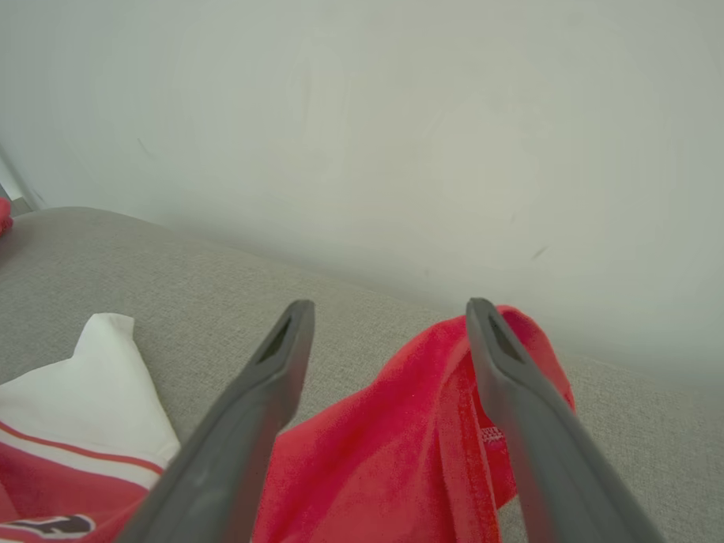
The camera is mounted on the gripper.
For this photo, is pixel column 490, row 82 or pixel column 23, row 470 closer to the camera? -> pixel column 23, row 470
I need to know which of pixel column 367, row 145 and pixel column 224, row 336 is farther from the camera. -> pixel column 367, row 145
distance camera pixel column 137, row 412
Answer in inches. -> approx. 9.1 inches
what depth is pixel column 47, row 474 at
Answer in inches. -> approx. 8.1 inches
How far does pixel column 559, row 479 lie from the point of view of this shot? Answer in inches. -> approx. 2.4 inches
